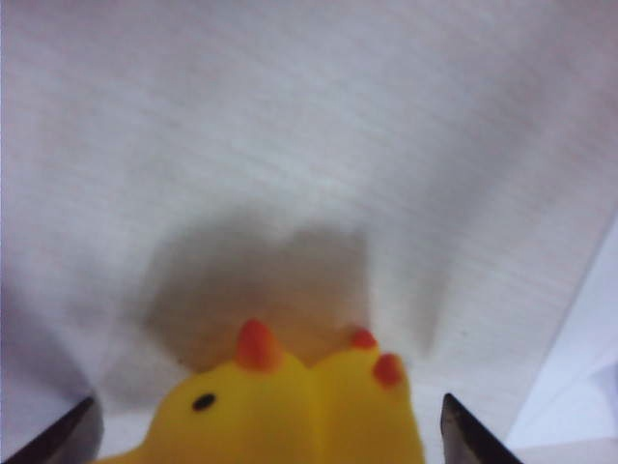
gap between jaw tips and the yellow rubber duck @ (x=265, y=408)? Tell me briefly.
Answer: Distance from the claw tips to the yellow rubber duck @ (x=265, y=408) is estimated at 1.7cm.
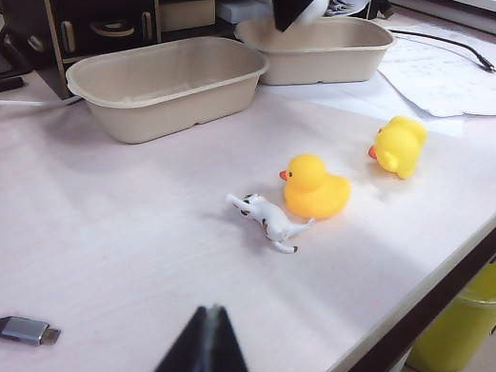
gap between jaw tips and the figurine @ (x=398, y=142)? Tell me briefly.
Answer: Distance from the claw tips to the figurine @ (x=398, y=142) is estimated at 28.5cm.
